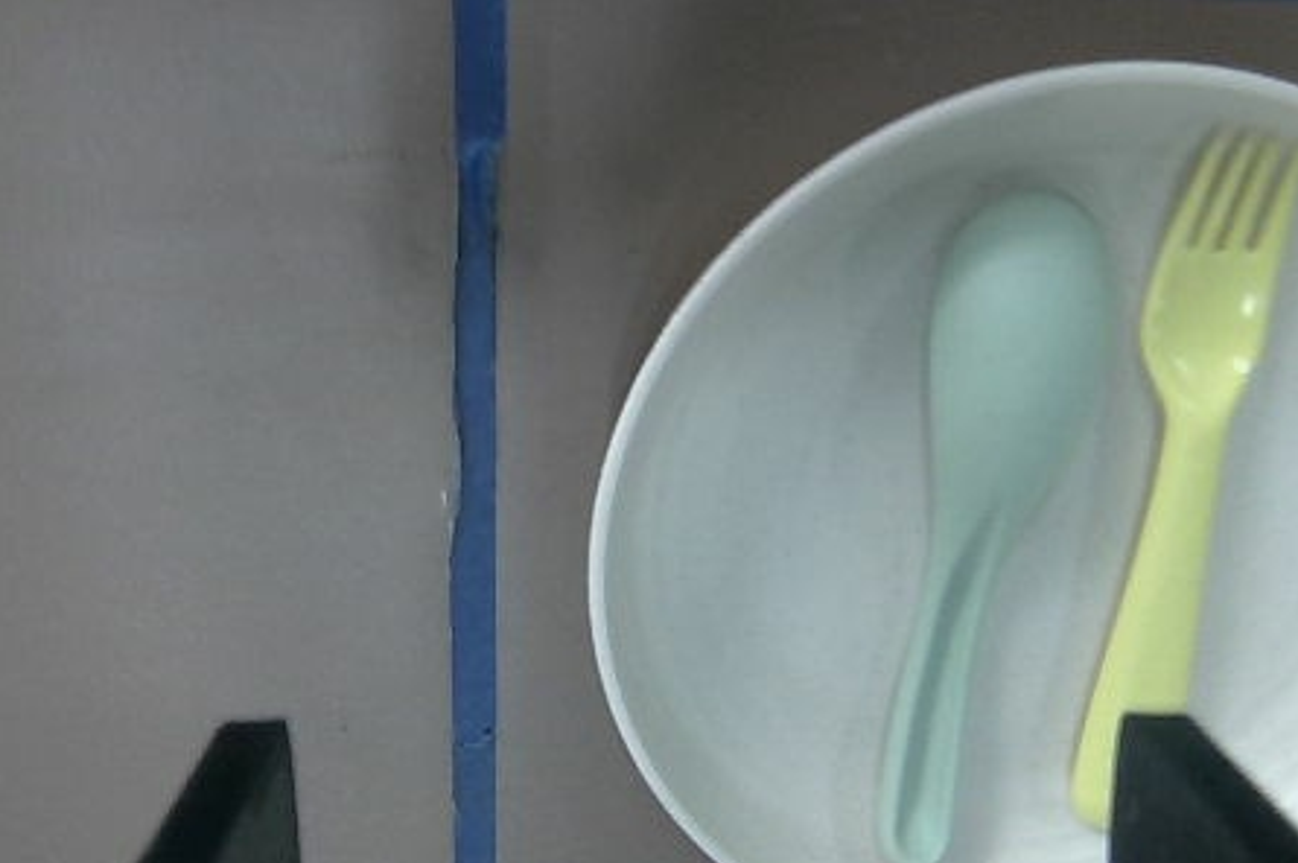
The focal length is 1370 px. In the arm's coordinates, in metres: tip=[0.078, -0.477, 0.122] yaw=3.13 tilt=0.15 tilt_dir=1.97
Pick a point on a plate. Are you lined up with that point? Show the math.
Plate: at (759, 505)
Where the gripper would land: (642, 434)
Offset right in the picture ≈ 0.026 m
Offset up in the picture ≈ -0.026 m
Picture right, in the arm's axes = (cos(yaw), sin(yaw)) = (cos(3.13), sin(3.13)) = (-1.000, 0.012)
Picture up, in the arm's axes = (-sin(yaw), cos(yaw)) = (-0.012, -1.000)
Move = offset right × picture right + offset up × picture up = 0.026 × (-1.000, 0.012) + (-0.026) × (-0.012, -1.000) = (-0.026, 0.026) m
Goal = tip + move = (0.078, -0.477) + (-0.026, 0.026) = (0.052, -0.451) m
Length of the move = √((-0.026)² + 0.026²) = 0.037 m
Lined up (within 0.02 m)? 0.037 ≥ 0.02, so no
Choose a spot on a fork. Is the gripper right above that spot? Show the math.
Fork: at (1226, 243)
Where the gripper would land: (642, 434)
Offset right in the picture ≈ 0.114 m
Offset up in the picture ≈ 0.029 m
Picture right, in the arm's axes = (cos(yaw), sin(yaw)) = (cos(3.13), sin(3.13)) = (-1.000, 0.012)
Picture up, in the arm's axes = (-sin(yaw), cos(yaw)) = (-0.012, -1.000)
Move = offset right × picture right + offset up × picture up = 0.114 × (-1.000, 0.012) + 0.029 × (-0.012, -1.000) = (-0.114, -0.028) m
Goal = tip + move = (0.078, -0.477) + (-0.114, -0.028) = (-0.036, -0.505) m
Length of the move = √((-0.114)² + (-0.028)²) = 0.117 m
Lined up (within 0.02 m)? 0.117 ≥ 0.02, so no
